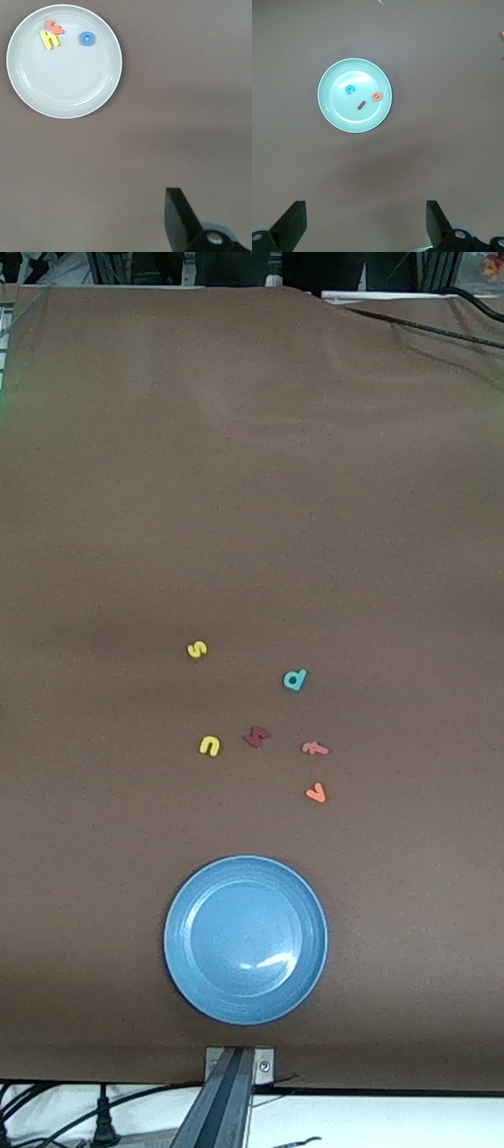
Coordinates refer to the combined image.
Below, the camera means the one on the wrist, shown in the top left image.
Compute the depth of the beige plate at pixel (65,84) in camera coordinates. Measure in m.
0.546 metres
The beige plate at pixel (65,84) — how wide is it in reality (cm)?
20.0 centimetres
